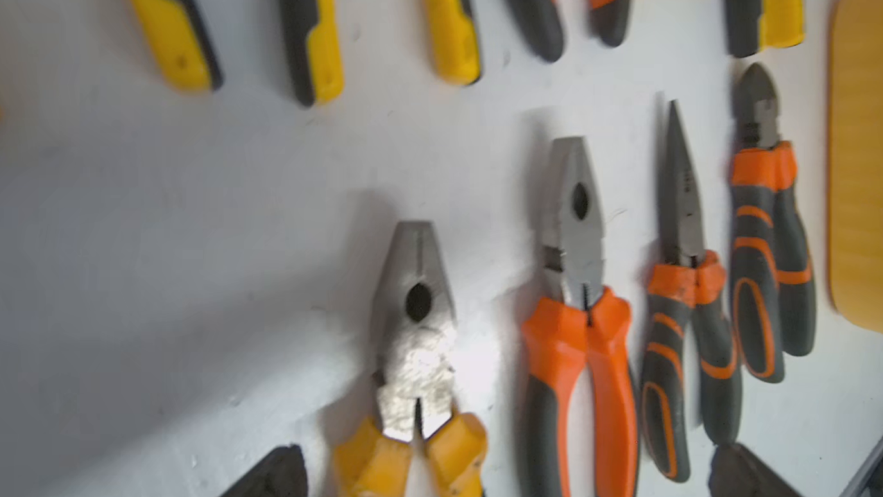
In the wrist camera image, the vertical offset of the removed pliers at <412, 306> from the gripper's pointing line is 0.3 cm up.
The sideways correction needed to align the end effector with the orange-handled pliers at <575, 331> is 3.3 cm right.
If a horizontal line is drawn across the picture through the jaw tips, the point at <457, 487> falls below it.
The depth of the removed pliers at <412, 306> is 13.3 cm.
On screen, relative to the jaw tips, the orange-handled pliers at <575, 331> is higher.
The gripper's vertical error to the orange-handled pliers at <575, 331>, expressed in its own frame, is 2.0 cm down.
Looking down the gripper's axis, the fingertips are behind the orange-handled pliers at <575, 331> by 6.0 cm.
